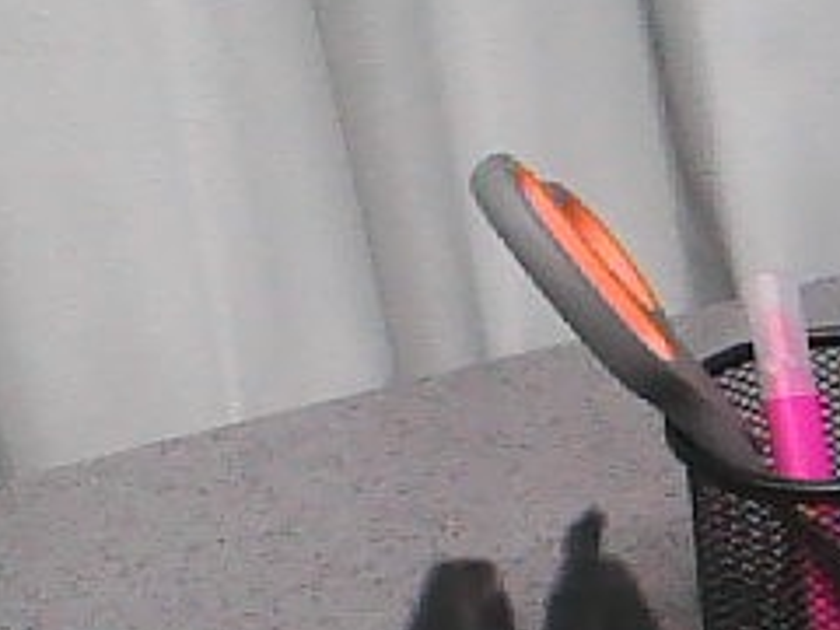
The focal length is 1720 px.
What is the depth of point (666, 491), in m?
0.597
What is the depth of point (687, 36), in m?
0.725
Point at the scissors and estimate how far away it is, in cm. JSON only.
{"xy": [575, 260], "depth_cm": 40.8}
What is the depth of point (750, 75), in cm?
72.1
